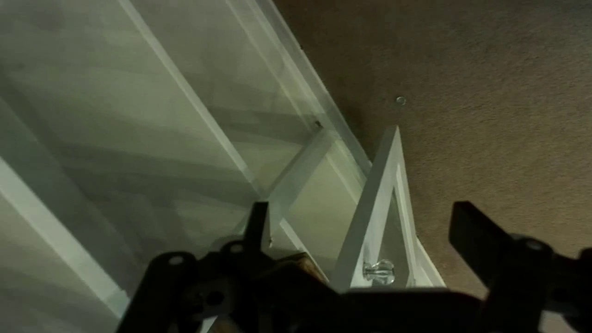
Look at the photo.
[request] What's the depth of pixel 14,48 in this frame (millimeters)? Leave out the unit.
[reply] 580
[request] depth from camera for pixel 239,130
Report lengths in millimeters. Leave out the unit.
[reply] 851
[request] how about pixel 436,126, is it farther than 2000 mm from the camera
[reply] No
